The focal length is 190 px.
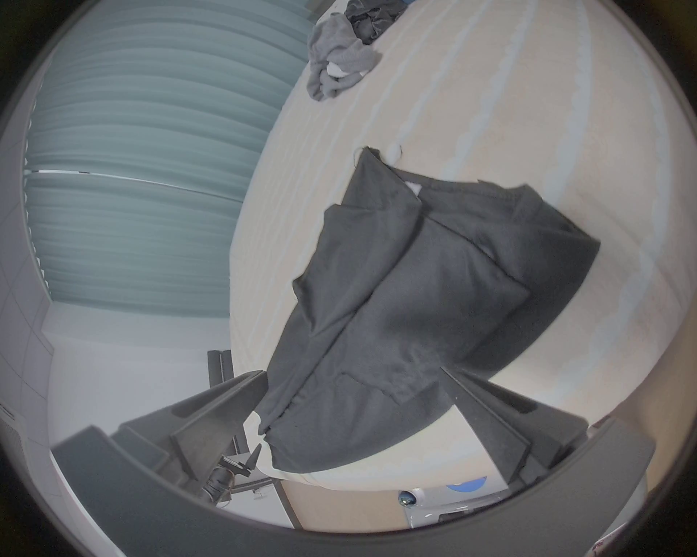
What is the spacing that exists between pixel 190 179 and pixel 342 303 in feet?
5.650

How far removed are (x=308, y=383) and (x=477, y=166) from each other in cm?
31.6

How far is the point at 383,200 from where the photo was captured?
0.592 ft

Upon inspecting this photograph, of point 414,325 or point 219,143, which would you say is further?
point 219,143

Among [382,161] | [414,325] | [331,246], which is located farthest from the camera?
[331,246]

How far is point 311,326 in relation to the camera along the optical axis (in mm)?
247

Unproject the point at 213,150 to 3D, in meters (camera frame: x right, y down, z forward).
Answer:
(-1.002, -0.959, 1.040)

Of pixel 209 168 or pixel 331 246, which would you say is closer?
pixel 331 246

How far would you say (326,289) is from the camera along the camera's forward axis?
236 millimetres

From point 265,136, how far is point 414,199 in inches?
61.62

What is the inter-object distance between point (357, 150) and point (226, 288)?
2.309m

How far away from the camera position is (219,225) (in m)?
1.459

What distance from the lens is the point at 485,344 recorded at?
0.099 meters

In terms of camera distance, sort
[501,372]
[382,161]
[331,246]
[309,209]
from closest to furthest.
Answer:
[501,372] → [382,161] → [331,246] → [309,209]

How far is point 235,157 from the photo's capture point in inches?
45.16

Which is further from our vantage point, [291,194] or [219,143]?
[219,143]

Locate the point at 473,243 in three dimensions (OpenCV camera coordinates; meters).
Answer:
(0.087, -0.024, 0.114)

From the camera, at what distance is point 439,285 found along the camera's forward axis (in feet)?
0.419

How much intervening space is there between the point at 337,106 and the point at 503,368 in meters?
0.460

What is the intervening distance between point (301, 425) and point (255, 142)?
1667 mm

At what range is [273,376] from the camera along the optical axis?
1.144ft

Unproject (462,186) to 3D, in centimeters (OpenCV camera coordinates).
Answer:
(8.8, -7.0, 12.2)

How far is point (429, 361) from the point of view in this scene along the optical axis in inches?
4.92
